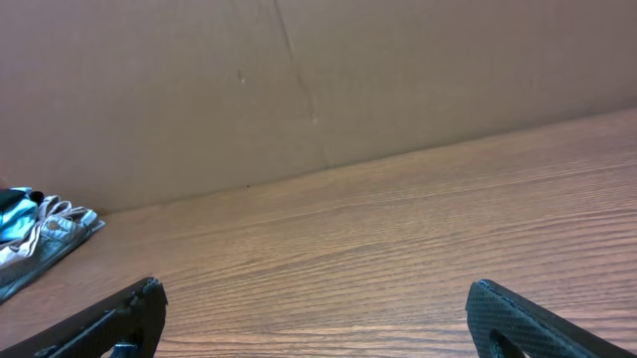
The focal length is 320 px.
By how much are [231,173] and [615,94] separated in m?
0.706

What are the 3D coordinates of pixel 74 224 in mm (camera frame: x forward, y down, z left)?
(666, 97, 503)

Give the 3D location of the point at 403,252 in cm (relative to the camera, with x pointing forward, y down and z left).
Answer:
(37.9, 8.7, -10.3)

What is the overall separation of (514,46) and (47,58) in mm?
818

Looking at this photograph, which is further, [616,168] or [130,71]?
[130,71]

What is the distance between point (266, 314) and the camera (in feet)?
1.158

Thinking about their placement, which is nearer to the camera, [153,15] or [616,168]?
[616,168]

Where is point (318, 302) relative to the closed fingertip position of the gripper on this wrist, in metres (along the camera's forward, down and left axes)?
(0.253, 0.100, -0.004)

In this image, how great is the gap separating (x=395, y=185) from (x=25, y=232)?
0.680 m

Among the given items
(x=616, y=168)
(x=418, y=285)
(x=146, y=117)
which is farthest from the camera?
(x=146, y=117)

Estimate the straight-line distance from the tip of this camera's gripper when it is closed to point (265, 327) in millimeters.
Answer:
277

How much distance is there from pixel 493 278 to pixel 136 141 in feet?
2.232

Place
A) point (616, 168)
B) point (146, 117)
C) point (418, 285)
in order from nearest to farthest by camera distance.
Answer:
point (418, 285) → point (616, 168) → point (146, 117)

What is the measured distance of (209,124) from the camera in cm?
63.5

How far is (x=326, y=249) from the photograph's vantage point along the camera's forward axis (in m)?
0.428

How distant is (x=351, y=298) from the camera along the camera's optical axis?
338 millimetres

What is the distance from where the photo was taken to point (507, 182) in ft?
1.443

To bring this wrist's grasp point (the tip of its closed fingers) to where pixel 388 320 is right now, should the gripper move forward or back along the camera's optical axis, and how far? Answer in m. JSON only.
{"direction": "forward", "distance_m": 0.207}

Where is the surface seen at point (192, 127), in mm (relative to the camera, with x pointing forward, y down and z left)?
(642, -100, 245)

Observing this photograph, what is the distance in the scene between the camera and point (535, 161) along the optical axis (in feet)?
1.527

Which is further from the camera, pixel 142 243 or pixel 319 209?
pixel 142 243

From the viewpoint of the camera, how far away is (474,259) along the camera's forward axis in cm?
33.8

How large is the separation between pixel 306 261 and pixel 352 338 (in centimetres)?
13.5

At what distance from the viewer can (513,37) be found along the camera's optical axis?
0.499 meters

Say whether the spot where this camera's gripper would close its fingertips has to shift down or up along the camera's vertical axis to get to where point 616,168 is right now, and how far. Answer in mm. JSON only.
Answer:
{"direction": "up", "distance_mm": 46}

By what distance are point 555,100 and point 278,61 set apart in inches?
18.77

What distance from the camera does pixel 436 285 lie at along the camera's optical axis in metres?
0.321
